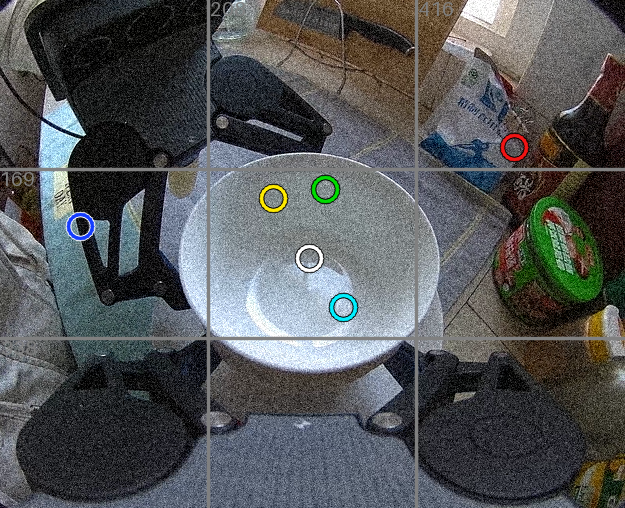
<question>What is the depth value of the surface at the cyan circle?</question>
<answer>137 millimetres</answer>
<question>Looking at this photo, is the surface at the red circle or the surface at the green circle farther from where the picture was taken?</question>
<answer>the surface at the red circle</answer>
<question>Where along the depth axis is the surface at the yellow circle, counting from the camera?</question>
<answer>136 millimetres</answer>
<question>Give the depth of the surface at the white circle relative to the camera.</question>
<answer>147 millimetres</answer>
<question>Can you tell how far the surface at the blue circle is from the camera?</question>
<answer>109 millimetres</answer>
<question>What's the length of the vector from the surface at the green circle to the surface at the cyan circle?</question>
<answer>57 millimetres</answer>
